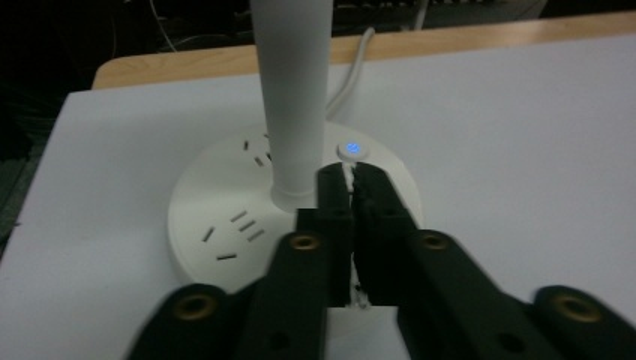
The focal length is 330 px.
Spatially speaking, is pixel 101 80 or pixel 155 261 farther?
pixel 101 80

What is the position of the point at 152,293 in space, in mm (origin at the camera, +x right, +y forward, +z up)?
(-76, 149, -52)

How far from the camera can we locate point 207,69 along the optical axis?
31.8 centimetres

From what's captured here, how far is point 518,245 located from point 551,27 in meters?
0.373

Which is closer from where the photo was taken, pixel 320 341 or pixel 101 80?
pixel 320 341

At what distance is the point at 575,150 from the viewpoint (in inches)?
8.86

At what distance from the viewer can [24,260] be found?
15.8 centimetres

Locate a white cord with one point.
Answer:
(353, 68)

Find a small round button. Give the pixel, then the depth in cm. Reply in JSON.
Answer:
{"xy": [353, 150], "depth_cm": 17.0}

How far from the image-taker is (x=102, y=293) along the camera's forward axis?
148 mm

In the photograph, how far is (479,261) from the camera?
16.4cm

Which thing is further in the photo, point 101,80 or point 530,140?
point 101,80

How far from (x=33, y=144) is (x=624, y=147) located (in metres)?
1.602

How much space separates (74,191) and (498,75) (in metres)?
0.336

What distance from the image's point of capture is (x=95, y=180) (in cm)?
19.3

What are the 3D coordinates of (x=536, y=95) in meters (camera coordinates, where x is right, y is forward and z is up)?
(0.183, 0.272, 0.072)

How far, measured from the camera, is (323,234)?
0.078 metres

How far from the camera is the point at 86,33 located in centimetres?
111.0
